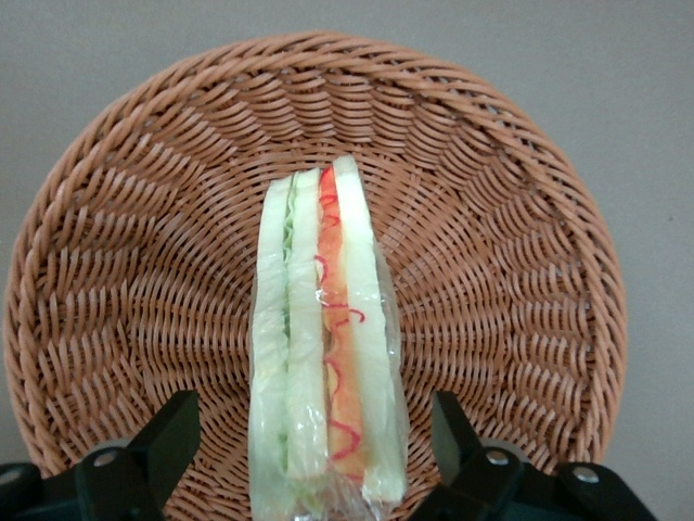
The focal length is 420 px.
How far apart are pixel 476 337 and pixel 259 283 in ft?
0.43

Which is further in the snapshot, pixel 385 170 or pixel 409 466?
pixel 409 466

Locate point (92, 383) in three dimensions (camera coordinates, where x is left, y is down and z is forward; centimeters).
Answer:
(13.9, 6.3, 22.5)

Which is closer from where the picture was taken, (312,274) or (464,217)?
(312,274)

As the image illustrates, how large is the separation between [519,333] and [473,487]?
0.510ft

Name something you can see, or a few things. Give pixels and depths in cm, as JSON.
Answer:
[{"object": "basket weave", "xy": [519, 270], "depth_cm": 22.4}, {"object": "sandwich", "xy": [325, 346], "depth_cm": 14.6}]

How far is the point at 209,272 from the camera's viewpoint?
0.770ft

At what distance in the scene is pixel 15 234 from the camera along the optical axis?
244 millimetres

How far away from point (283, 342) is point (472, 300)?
124 mm

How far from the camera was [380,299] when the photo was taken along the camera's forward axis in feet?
0.50

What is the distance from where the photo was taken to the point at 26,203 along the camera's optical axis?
242 mm

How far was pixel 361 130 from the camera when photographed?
0.705 feet

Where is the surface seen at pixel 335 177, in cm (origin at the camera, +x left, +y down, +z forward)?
(0.6, -4.0, 18.9)

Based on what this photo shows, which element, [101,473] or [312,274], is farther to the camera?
[312,274]

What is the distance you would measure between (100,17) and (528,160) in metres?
0.24

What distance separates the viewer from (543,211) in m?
0.19

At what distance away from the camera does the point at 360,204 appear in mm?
177

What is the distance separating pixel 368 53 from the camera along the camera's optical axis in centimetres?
17.9
